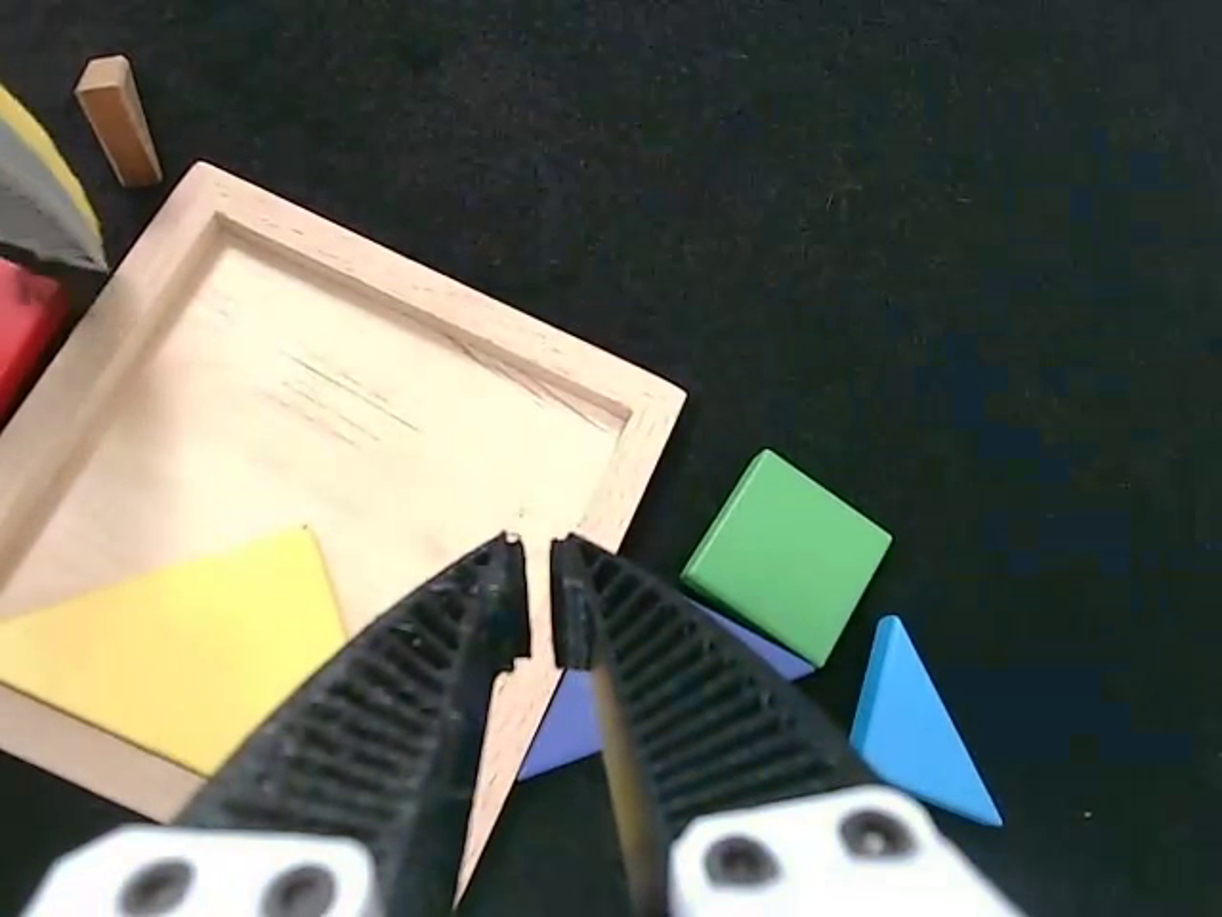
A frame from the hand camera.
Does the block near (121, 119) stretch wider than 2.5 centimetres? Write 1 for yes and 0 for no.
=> 0
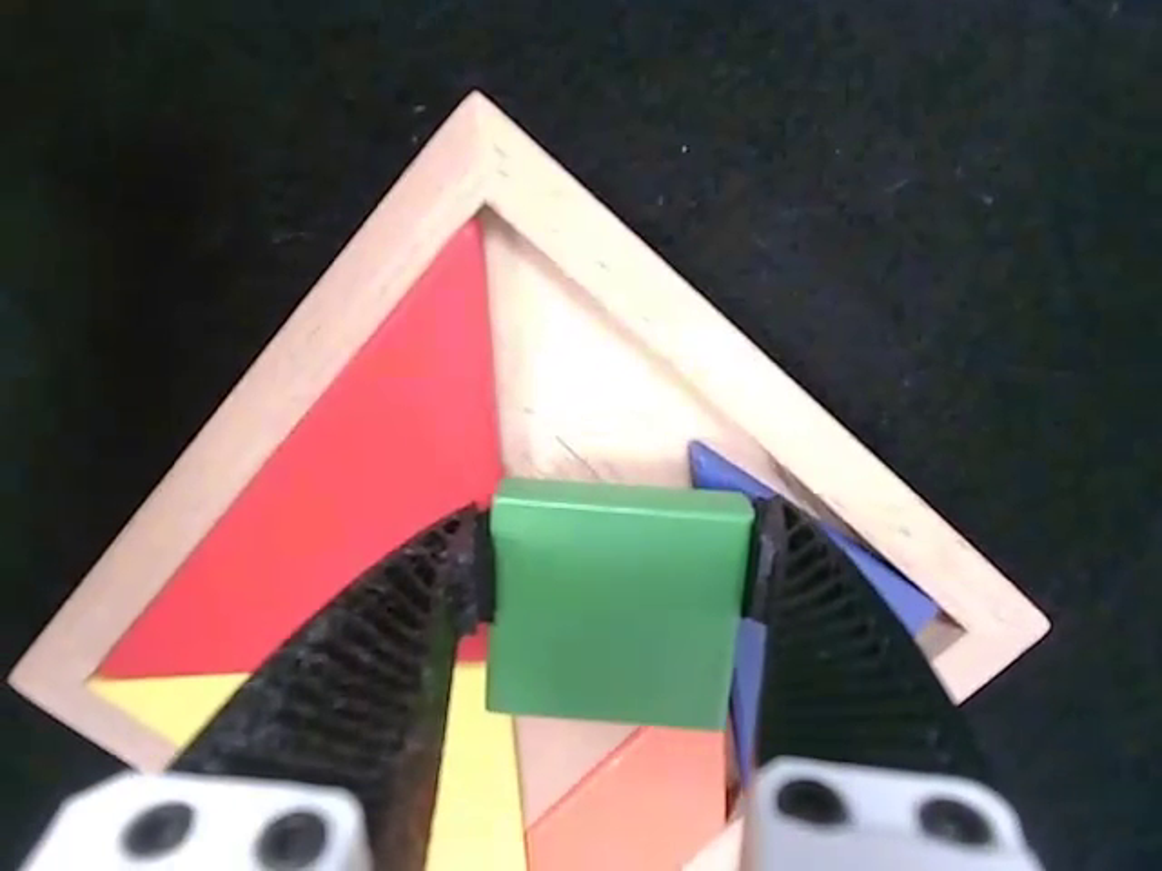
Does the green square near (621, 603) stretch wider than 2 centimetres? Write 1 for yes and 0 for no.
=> 1
